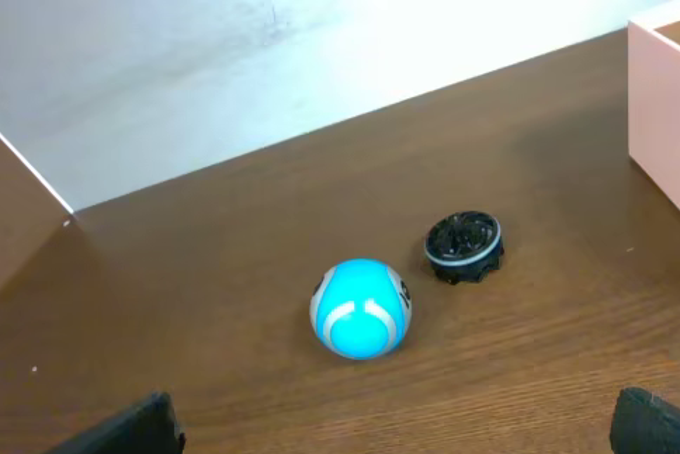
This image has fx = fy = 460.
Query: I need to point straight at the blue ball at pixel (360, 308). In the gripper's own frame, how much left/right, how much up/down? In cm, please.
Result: 2.1 centimetres left, 6.5 centimetres down
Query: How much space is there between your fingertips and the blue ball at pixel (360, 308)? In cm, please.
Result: 15.6 centimetres
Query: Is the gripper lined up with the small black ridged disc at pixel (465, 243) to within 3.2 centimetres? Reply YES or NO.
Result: NO
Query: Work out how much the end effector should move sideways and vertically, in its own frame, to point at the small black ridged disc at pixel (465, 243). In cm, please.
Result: 4.4 centimetres right, 5.6 centimetres down
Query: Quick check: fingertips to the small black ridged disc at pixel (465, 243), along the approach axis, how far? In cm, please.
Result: 20.5 centimetres
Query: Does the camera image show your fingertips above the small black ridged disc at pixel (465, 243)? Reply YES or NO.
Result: NO
